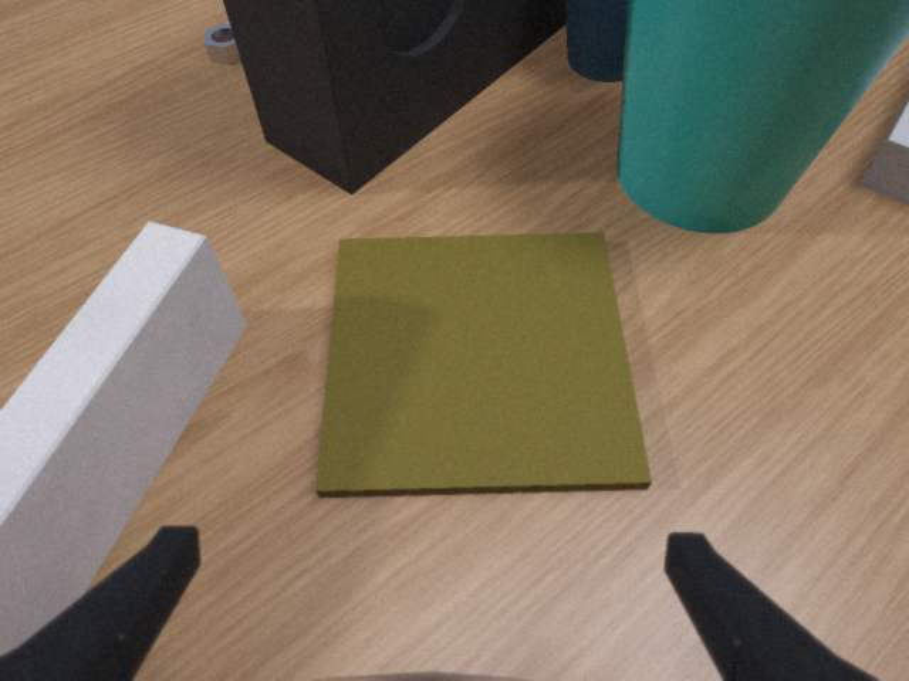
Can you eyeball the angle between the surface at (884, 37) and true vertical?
Roughly 8 deg.

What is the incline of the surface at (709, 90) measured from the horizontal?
Roughly 83 deg.

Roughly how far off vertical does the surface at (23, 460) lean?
Roughly 90 deg.

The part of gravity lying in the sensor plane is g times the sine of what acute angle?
Roughly 34 deg.

